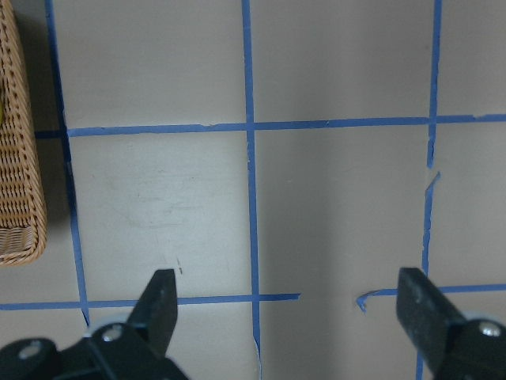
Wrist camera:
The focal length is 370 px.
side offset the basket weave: 31.6 cm to the left
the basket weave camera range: 46.7 cm
